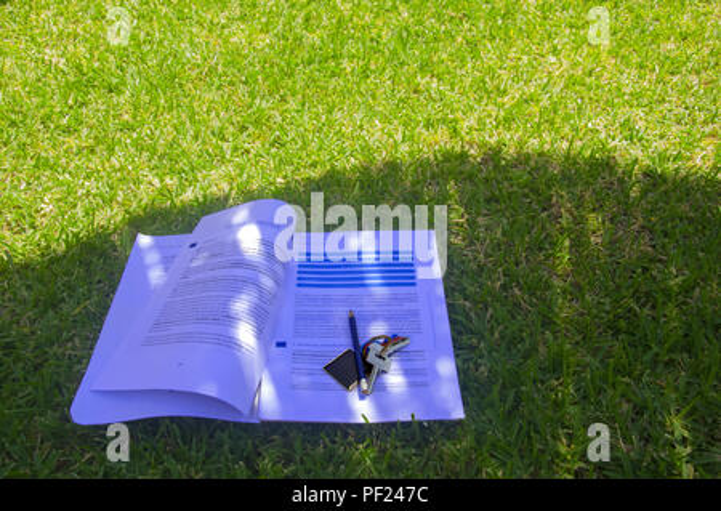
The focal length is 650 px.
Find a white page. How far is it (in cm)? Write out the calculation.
Position in the image: (207, 313)
Edge pixels: (161, 388), (277, 201)
Size in pixels = sqrt((277 - 161)**2 + (388 - 201)**2) = 220 px
Physical size ~ 25.7 cm
Distance from the camera = focal length * physical size / size in pixels = 650 * 25.7 / 220 = 75.9 cm
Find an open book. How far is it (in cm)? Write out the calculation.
Position in the image: (269, 325)
Edge pixels: (100, 335), (446, 319)
Size in pixels = sqrt((446 - 100)**2 + (335 - 319)**2) = 346 px
Physical size ~ 41.0 cm
Distance from the camera = focal length * physical size / size in pixels = 650 * 41.0 / 346 = 77.0 cm
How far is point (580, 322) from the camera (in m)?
0.808
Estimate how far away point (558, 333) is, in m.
0.802
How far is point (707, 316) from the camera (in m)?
0.807
